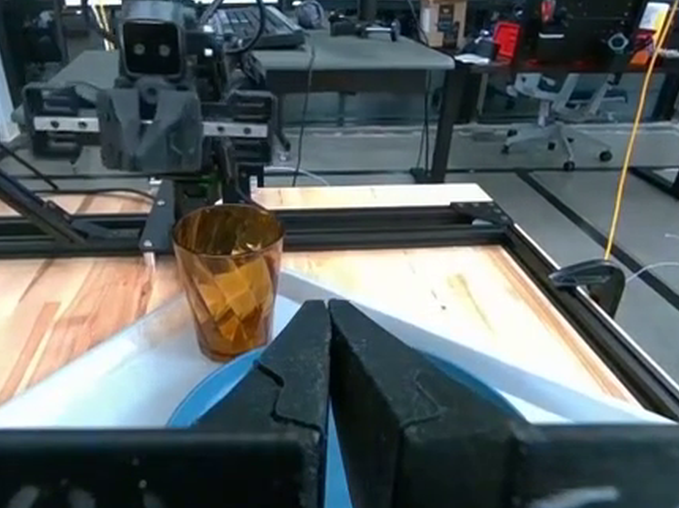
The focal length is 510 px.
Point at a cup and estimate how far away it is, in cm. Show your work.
Location: (229, 281)
Opposite edges: (183, 282), (277, 282)
Apparent span = 277 - 183 = 94 px
True span ≈ 7.3 cm
Distance from the camera = focal length · true span / apparent span = 510 · 7.3 / 94 = 39.6 cm
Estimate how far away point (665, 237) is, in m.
2.33
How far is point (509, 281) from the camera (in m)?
0.54
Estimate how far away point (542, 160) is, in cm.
312.7
